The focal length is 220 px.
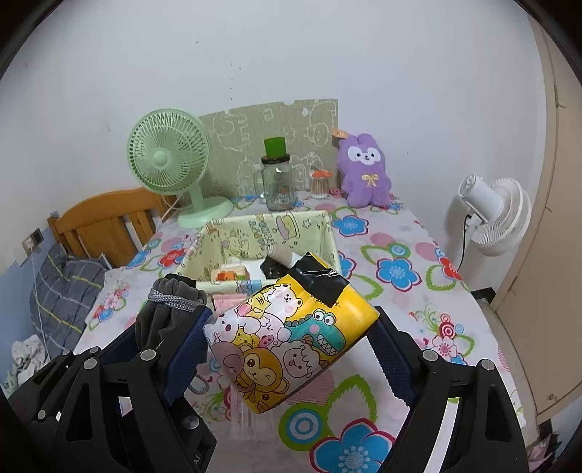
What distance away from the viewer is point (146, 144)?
1.278ft

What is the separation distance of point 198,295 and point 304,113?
1.977 ft

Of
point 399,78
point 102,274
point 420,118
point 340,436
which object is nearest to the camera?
point 340,436

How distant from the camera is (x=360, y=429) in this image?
166mm

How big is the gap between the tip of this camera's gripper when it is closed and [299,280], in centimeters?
2.8

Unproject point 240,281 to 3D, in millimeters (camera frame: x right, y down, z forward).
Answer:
(-50, 34, 226)

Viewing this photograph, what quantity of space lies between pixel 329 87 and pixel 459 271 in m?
1.03

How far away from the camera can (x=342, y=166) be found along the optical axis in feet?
1.86

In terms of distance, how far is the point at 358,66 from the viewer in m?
0.46

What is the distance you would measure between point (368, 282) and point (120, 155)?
0.89 metres

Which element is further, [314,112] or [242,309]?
[314,112]

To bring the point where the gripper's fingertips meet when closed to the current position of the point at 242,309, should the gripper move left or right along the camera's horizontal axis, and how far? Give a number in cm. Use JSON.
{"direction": "left", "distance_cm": 2.4}

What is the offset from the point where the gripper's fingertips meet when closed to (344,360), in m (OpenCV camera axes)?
(0.065, 0.098, 0.111)

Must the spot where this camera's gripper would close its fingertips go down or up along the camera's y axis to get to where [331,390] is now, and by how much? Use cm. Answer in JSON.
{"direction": "down", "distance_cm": 12.1}

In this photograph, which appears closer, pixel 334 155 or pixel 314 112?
pixel 314 112

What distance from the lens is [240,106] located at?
0.55 meters

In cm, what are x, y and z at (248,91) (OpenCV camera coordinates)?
(-11.7, -45.2, 52.0)

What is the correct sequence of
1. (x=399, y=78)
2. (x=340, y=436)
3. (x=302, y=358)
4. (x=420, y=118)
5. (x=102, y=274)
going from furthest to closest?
(x=102, y=274) > (x=420, y=118) > (x=399, y=78) > (x=340, y=436) > (x=302, y=358)

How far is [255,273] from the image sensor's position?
0.33 m

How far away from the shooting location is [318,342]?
0.09 metres

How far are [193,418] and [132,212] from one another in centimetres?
88.2

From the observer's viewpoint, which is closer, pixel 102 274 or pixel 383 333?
pixel 383 333

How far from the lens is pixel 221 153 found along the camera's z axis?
0.63 m

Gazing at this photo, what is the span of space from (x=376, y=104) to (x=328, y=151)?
21.4 cm

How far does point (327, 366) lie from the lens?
9.0 cm

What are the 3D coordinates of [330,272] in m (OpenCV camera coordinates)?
(0.021, 0.012, 0.113)

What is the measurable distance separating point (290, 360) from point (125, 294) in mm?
435
